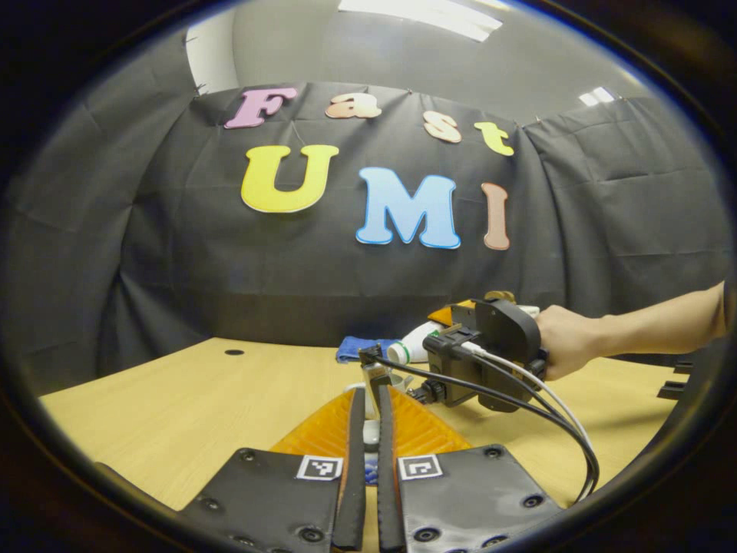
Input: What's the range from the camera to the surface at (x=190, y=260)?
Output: 70.8cm.
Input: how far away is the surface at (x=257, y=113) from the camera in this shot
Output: 79.9cm.
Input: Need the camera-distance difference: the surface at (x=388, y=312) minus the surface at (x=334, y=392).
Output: 38.7cm.
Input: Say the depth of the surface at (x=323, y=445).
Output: 7.4cm.
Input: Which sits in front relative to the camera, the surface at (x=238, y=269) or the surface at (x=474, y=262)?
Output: The surface at (x=238, y=269).
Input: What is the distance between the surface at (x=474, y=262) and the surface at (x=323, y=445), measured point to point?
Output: 90.0cm.
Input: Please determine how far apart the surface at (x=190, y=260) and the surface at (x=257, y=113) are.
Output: 80.2cm.
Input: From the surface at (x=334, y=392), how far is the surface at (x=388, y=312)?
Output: 42.6cm.
